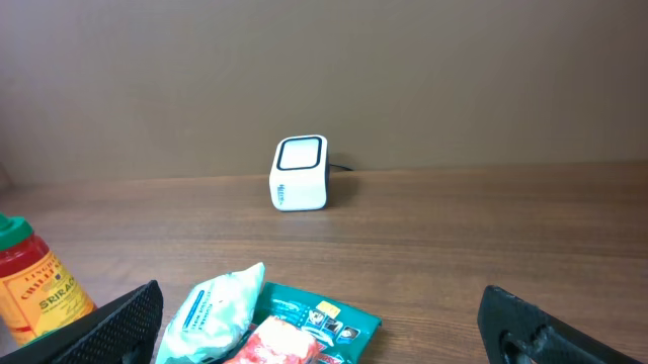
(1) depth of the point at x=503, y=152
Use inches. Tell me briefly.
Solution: Close to 22.4 in.
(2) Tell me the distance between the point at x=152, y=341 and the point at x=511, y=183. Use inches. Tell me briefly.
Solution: About 21.7 in.
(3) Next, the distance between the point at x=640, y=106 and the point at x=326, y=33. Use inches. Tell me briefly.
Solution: Looks like 19.5 in.
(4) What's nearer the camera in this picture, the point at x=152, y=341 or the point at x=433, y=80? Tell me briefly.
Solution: I'd say the point at x=152, y=341.
